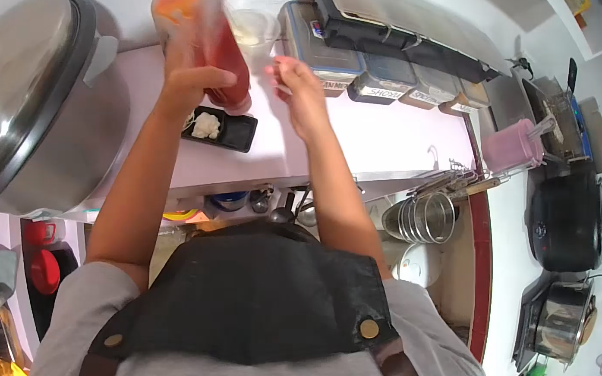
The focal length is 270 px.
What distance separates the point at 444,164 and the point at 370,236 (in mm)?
376

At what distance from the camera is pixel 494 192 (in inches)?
23.00

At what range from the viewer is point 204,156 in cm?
43.2

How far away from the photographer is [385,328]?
178 mm

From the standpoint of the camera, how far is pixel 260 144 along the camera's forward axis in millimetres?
480

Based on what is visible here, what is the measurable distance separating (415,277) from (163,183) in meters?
1.03

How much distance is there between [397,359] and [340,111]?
1.641 feet

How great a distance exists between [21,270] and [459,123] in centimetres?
120.9

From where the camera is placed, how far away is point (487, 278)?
1.897 feet

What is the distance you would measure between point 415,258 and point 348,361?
986 mm

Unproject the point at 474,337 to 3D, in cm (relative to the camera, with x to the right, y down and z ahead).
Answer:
(54.7, 41.1, 57.1)

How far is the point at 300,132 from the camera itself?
372 mm

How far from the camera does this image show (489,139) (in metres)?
0.63

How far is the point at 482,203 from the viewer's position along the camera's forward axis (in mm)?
605

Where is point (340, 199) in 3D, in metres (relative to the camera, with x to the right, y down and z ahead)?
(0.052, 0.014, 0.348)

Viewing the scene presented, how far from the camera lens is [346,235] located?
348mm

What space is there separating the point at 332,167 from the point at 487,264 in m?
0.59

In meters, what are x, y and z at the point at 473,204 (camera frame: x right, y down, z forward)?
(0.505, 0.031, 0.648)

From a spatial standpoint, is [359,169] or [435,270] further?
[435,270]
